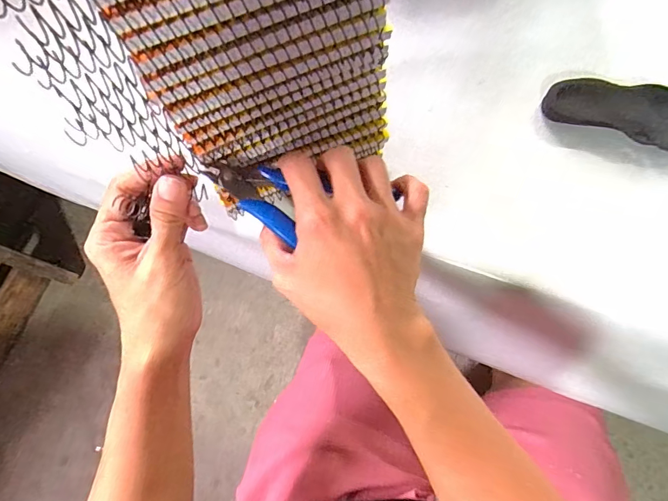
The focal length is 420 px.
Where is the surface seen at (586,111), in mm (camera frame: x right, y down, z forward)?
(212, -116, 346)

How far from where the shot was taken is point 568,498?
37.7 cm

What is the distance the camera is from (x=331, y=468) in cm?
38.7

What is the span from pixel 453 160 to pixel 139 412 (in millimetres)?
293

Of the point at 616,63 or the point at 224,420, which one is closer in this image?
the point at 616,63

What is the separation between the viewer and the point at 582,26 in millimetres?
383

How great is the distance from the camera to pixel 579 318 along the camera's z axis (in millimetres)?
309

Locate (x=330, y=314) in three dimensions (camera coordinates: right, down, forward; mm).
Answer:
(-2, 36, 236)

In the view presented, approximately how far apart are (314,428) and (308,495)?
6.1 cm

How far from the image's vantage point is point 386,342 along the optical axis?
22.6 cm

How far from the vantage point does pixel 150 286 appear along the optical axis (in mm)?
258

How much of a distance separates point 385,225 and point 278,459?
11.83 inches

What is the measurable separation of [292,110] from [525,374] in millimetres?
345

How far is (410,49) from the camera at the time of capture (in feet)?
1.249

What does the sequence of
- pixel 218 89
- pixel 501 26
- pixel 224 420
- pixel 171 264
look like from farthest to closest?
pixel 224 420, pixel 501 26, pixel 171 264, pixel 218 89

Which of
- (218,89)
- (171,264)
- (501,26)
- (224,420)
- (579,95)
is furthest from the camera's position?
(224,420)

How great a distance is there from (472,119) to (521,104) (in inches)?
1.81

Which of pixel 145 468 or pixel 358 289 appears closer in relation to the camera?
pixel 358 289

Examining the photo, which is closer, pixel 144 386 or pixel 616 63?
pixel 144 386

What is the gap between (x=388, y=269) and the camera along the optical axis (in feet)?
0.767

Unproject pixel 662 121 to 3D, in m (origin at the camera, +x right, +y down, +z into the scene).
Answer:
(0.273, -0.107, 0.340)

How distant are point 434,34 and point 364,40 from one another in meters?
0.191

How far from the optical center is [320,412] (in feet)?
1.408
